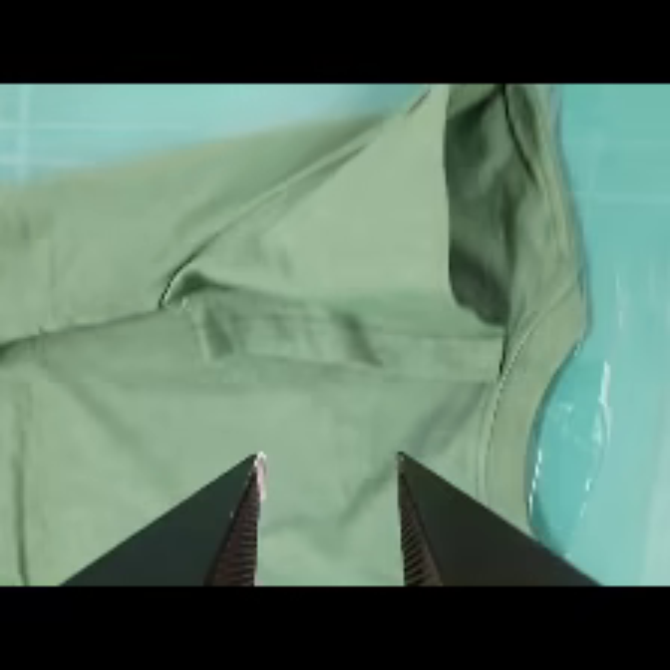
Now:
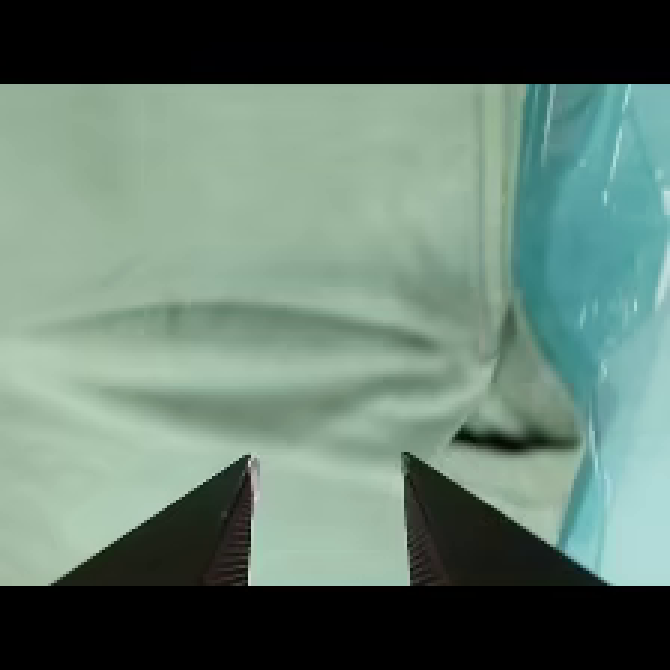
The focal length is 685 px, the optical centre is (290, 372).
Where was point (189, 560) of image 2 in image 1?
on the gripper
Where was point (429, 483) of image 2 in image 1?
on the gripper
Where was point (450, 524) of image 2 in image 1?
on the gripper
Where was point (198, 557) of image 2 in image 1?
on the gripper
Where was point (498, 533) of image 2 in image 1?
on the gripper
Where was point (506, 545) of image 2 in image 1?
on the gripper
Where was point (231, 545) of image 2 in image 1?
on the gripper
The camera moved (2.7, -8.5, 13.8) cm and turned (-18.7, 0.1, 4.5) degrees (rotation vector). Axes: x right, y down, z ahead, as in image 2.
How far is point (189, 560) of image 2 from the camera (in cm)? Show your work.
Match in image 1: it moves with the camera, so can't triangulate
Depth by eye ≈ 11.1 cm
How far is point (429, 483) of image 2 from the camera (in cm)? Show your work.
Match in image 1: it moves with the camera, so can't triangulate
Depth by eye ≈ 15.2 cm
